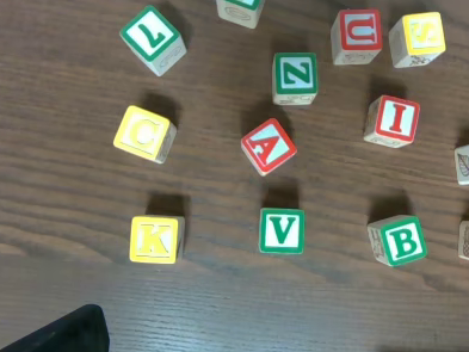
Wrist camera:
In pixel coordinates, is x of the wooden cube at 415,35 minus x of the red-faced cube at 267,144 negative or positive? -> Positive
Would a line sliding down from the top of the photo reach the wooden cube at 415,35 before the wooden block at 146,135? -> Yes
If you cropped rows off the bottom of the photo one at a time, which of the wooden cube at 415,35 or the wooden block at 146,135 would disappear first? -> The wooden block
Would a gripper moving from the red-faced cube at 267,144 to the wooden block at 146,135 need to go rightward in the frame? -> No
Is the claim 'the wooden block at 146,135 is not on the left side of the photo' correct? -> No
